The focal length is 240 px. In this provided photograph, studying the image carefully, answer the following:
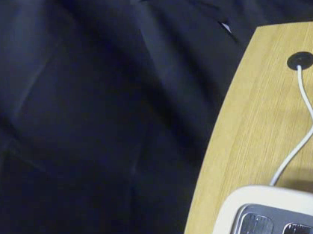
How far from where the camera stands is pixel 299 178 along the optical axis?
1.016 ft

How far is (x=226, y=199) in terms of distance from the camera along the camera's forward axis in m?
0.22

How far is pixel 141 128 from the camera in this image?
75.4 centimetres

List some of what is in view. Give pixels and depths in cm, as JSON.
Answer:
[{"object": "dark round grommet", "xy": [300, 60], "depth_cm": 42.3}, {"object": "white toaster", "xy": [280, 233], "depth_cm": 16.2}]

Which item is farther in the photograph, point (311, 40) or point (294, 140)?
point (311, 40)

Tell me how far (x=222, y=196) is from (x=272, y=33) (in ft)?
1.50

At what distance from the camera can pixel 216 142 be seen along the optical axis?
47.4 centimetres

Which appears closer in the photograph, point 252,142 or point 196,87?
point 252,142

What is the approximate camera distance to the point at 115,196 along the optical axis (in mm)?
648

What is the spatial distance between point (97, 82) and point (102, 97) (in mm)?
52

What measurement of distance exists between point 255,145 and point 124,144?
40.6cm

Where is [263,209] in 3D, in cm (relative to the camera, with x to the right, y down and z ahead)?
(9.0, 9.3, 18.3)

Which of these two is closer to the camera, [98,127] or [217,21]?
[98,127]

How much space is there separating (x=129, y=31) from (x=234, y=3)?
33.8 centimetres

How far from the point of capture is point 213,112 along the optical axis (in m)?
0.89

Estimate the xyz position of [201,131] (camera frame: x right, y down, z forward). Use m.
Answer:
(0.167, 0.062, 0.881)

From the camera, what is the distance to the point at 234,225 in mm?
198

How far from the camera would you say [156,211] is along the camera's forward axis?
2.347 feet
